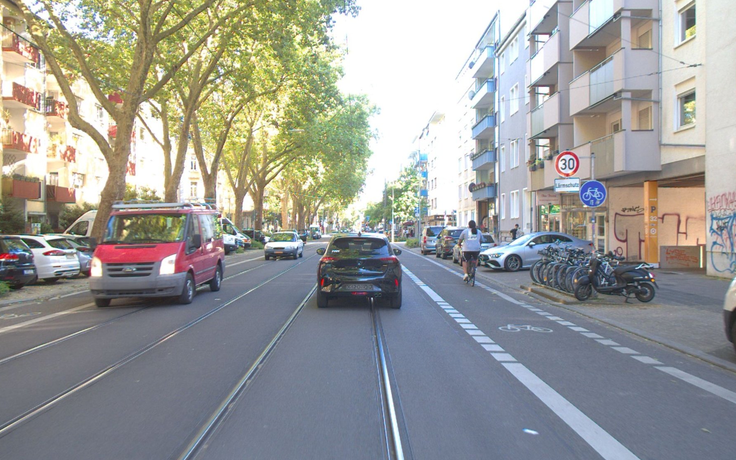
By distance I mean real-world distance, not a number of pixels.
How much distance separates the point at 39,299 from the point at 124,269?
183 inches

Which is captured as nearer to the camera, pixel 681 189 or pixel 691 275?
pixel 691 275

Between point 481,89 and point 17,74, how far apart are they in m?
34.7

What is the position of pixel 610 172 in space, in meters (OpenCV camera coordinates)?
(9.79, -2.20, 26.92)

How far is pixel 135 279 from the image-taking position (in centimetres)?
1347

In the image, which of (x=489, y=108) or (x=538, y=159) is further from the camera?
(x=489, y=108)

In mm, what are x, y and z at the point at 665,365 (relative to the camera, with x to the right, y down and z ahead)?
(3660, 1585, 8215)

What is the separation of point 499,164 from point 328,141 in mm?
19223

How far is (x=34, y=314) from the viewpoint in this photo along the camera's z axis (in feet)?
42.9

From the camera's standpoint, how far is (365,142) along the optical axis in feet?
225

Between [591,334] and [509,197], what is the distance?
37.8 m

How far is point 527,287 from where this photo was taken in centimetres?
1898

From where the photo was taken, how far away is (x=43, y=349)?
8742 millimetres

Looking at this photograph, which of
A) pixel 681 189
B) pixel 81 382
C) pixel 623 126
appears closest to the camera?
pixel 81 382

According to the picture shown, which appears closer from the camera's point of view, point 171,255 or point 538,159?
point 171,255

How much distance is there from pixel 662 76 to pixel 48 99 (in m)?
39.0

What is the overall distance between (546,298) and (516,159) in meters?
30.6

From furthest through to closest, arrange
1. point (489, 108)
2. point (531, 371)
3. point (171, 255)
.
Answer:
point (489, 108) → point (171, 255) → point (531, 371)

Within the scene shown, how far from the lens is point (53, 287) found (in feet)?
62.4

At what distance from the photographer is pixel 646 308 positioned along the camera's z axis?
13.7 meters

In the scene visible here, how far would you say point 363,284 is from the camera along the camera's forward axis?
40.9ft

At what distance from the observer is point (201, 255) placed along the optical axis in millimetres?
14976

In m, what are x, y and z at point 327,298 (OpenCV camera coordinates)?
(-0.78, 1.24, 12.75)
